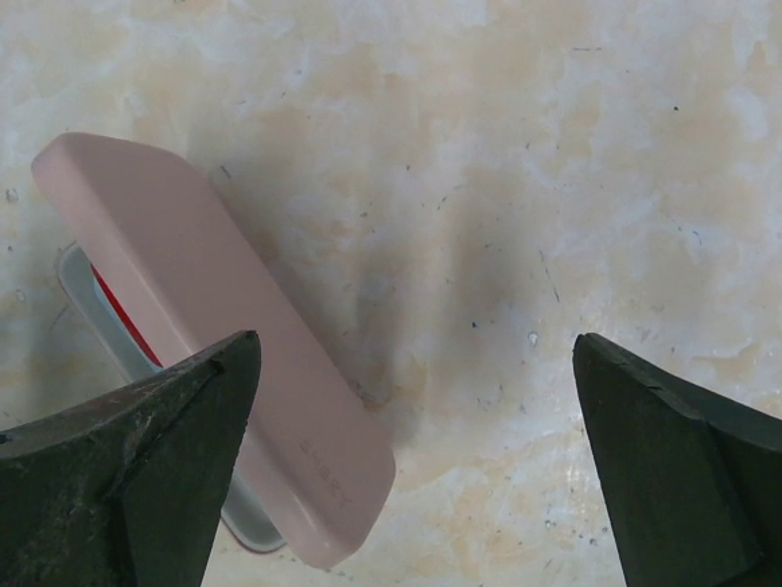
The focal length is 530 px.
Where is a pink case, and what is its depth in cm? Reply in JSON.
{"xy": [156, 233], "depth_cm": 17.0}
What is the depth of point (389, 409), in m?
0.236
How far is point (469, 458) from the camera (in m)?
0.234
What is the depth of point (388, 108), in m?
0.235
